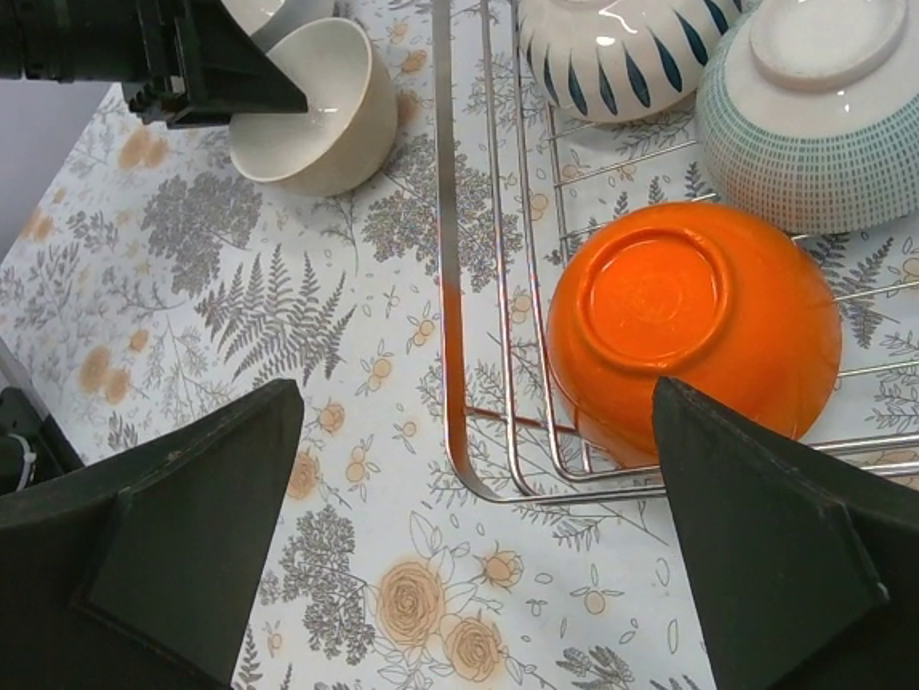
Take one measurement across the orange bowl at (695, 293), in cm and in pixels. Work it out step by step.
Physical size ≈ 10.4 cm
Edge pixels: (549, 353), (833, 302)
Size in pixels = √((833 - 549)² + (353 - 302)²) = 289 px
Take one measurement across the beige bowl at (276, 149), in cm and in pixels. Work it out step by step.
Physical size ≈ 10.4 cm
Edge pixels: (284, 185), (366, 34)
Size in pixels = √((366 - 284)² + (185 - 34)²) = 172 px
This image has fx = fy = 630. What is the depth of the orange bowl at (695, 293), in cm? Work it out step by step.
Distance from the camera = focal length × physical size / size in pixels = 630 × 10.4 / 289 = 22.7 cm
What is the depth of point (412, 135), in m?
0.419
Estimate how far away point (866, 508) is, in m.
0.073
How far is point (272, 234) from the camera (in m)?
0.456
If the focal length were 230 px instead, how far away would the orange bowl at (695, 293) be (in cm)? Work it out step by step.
Distance from the camera = focal length × physical size / size in pixels = 230 × 10.4 / 289 = 8.3 cm
